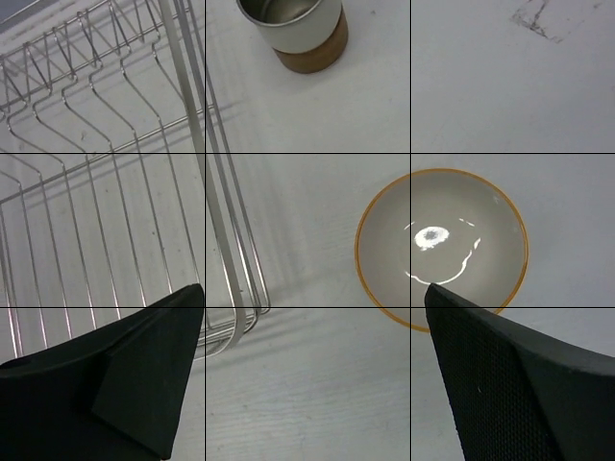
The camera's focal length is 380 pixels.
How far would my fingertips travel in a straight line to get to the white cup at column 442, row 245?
18.7 cm.
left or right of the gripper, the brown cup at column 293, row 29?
Left.
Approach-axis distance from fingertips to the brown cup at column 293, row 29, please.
21.1 cm.
